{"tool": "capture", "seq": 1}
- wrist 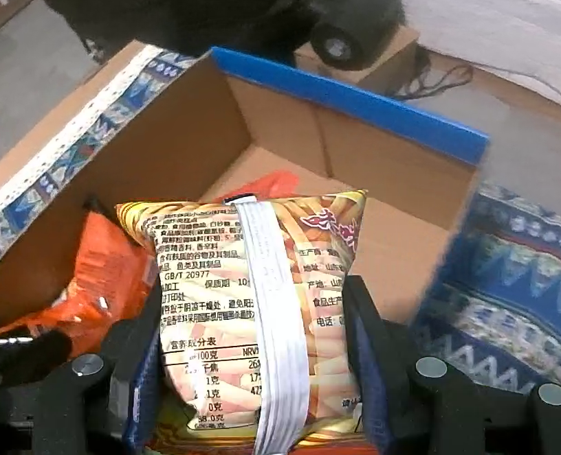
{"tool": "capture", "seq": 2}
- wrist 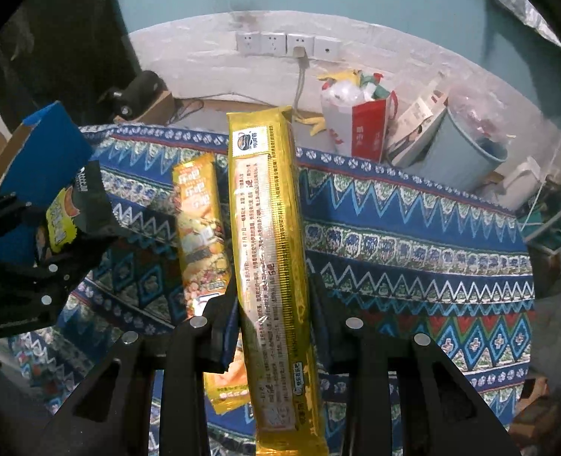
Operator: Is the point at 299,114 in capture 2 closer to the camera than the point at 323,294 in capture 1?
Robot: no
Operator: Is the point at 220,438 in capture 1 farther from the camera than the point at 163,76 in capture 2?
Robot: no
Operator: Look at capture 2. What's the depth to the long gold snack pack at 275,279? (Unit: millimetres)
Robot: roughly 94 mm
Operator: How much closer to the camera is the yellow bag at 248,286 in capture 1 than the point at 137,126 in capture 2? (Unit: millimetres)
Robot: 149 mm
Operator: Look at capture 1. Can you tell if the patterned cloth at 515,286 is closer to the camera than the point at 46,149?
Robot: yes
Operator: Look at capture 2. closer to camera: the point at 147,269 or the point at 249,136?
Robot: the point at 249,136
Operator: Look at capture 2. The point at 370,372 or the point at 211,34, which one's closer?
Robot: the point at 370,372
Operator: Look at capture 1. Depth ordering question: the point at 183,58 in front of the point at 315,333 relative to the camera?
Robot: no
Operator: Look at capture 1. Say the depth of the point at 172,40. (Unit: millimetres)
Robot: roughly 640 mm
